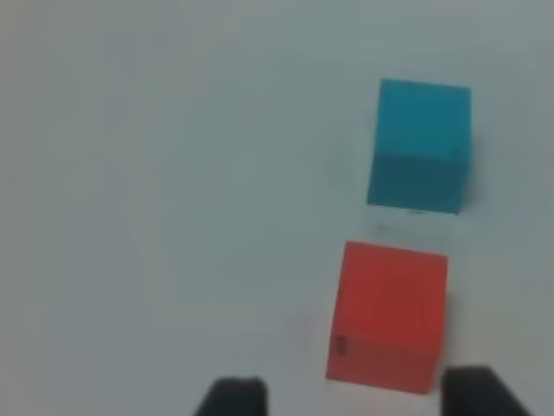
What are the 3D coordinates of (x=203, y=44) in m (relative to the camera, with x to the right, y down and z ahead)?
(-0.037, -0.082, 0.485)

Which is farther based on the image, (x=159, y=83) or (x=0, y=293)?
(x=159, y=83)

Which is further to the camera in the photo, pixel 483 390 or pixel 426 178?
pixel 426 178

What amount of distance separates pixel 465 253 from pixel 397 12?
15.2cm

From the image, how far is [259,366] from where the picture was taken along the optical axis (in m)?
0.38

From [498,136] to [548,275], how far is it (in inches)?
3.04

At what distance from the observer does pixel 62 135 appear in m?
0.45

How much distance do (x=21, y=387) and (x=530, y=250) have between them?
21.1 centimetres

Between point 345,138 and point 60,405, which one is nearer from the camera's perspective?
point 60,405

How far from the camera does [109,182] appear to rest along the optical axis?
0.43 metres

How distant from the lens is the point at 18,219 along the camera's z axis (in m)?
0.42

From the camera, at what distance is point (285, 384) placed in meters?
0.37

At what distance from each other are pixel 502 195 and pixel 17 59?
0.24m

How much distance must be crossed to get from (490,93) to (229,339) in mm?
180

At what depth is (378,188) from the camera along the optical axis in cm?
41.5

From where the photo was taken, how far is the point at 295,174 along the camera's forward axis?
435 millimetres

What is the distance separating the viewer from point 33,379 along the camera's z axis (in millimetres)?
374

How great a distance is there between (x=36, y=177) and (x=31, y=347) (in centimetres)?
8.5

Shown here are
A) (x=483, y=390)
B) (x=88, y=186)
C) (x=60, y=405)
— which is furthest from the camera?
(x=88, y=186)

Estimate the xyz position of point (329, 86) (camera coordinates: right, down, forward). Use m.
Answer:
(0.025, -0.059, 0.468)

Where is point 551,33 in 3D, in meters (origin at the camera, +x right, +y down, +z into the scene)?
(0.139, -0.089, 0.489)

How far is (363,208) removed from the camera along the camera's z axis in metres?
0.42

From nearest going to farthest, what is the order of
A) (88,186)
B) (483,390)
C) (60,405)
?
1. (483,390)
2. (60,405)
3. (88,186)
